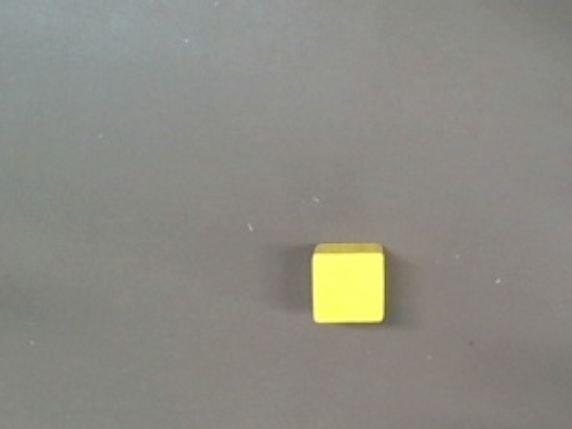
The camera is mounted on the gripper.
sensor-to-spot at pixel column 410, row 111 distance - 0.548 meters.
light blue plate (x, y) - No light blue plate in this image.
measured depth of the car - Not found.
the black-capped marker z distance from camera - Not in view.
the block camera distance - 0.517 meters.
